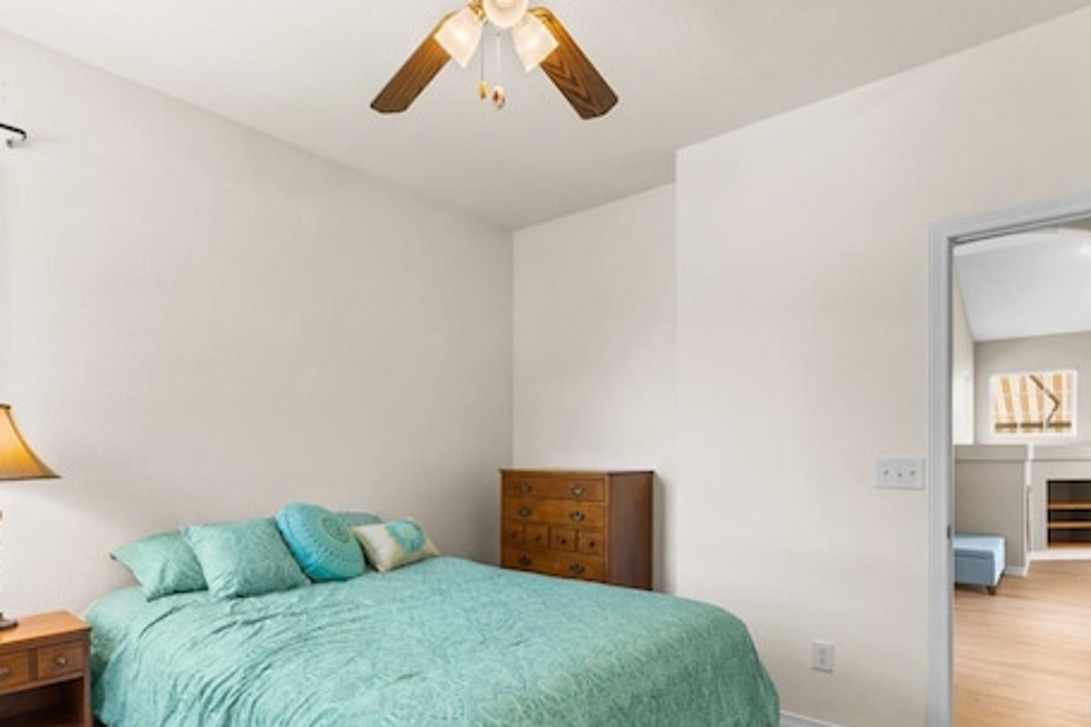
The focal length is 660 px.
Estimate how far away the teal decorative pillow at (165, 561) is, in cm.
257.4
